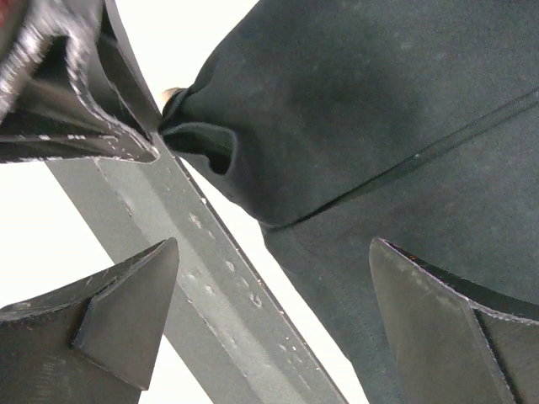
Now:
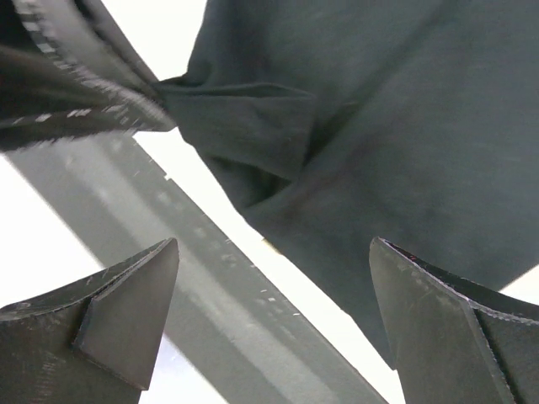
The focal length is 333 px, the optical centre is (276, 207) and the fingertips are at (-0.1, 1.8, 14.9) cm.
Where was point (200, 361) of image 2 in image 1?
[207, 383]
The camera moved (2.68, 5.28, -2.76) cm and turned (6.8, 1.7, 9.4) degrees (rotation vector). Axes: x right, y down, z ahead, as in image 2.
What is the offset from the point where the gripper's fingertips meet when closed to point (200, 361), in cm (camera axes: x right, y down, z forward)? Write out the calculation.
Match in image 1: (207, 383)
Lens distortion: small
Without the rotation = (207, 383) rotated by (-6.8, -1.7, -9.4) degrees = (227, 449)
Parallax in y = 449 - 361 = 88 px
Pixels from centre = 449 - 207 = 242 px
Depth = (focal length * move down - pixels from centre * move ahead) / parallax = (333 * 5.28 - 242 * (-2.76)) / 88 = (1758.24 - (-667.92)) / 88 = 2426.16 / 88 = 27.6 cm
Right of the camera ~ -6.4 cm
Down from the camera ~ 12.9 cm
Offset = (right, down, depth) - fingertips = (-6.4, 12.9, 27.6) - (-0.1, 1.8, 14.9) = (-6.3, 11.1, 12.7) cm
Between the fingers? no
